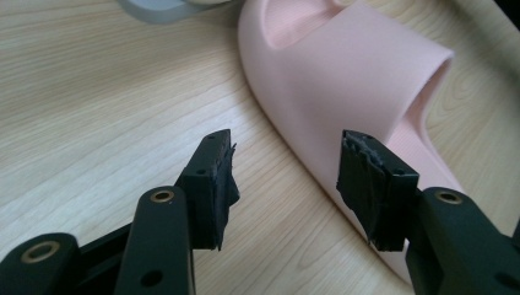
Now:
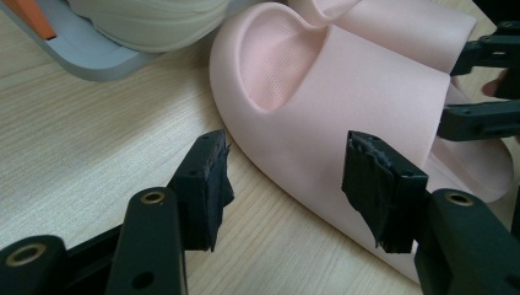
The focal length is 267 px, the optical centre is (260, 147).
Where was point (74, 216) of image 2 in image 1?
[115, 121]
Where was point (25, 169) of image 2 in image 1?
[83, 77]
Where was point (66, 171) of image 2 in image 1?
[114, 86]
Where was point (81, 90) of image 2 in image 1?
[133, 27]
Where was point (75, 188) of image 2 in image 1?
[119, 100]
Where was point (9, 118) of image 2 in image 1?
[76, 38]
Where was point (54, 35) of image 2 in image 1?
out of view
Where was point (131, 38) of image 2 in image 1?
out of view
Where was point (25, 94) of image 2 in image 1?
[90, 22]
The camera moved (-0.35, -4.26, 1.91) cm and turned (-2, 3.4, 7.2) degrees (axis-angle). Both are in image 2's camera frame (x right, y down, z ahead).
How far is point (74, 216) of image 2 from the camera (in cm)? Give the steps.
Match in image 1: (115, 121)
Lens distortion: small
Corrected for the turn = (115, 121) rotated by (2, -3.4, -7.2) degrees = (91, 131)
Parallax in y = 131 - 216 = -85 px
Pixels from centre = 131 - 147 = -16 px
Depth = (focal length * move down - pixels from centre * move ahead) / parallax = (267 * (-4.26) - (-16) * 1.91) / (-85) = (-1137.42 - (-30.56)) / (-85) = -1106.86 / (-85) = 13.0 cm
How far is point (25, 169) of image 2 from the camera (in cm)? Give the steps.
Match in image 1: (83, 77)
Lens distortion: small
Corrected for the turn = (83, 77) rotated by (2, -3.4, -7.2) degrees = (49, 89)
Parallax in y = 89 - 169 = -80 px
Pixels from centre = 89 - 147 = -58 px
Depth = (focal length * move down - pixels from centre * move ahead) / parallax = (267 * (-4.26) - (-58) * 1.91) / (-80) = (-1137.42 - (-110.78)) / (-80) = -1026.64 / (-80) = 12.8 cm
